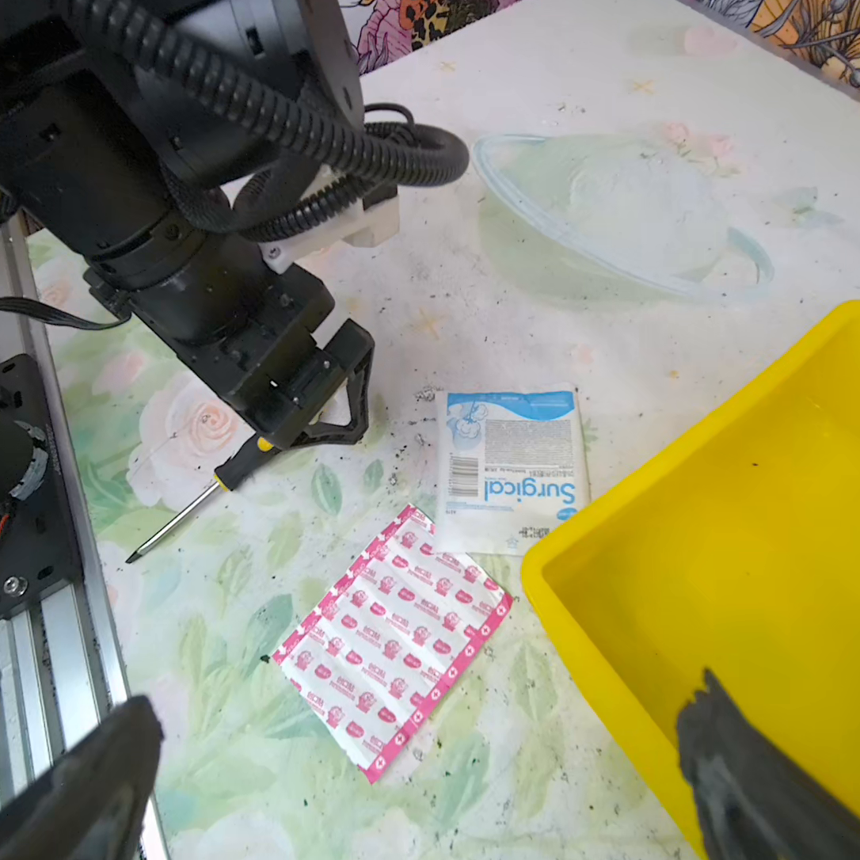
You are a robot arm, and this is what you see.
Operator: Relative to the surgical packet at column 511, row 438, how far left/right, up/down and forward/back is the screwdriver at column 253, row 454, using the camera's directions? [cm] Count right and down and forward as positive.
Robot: (-17.2, +1.0, +0.6)
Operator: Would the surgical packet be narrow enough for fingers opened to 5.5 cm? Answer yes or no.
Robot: No.
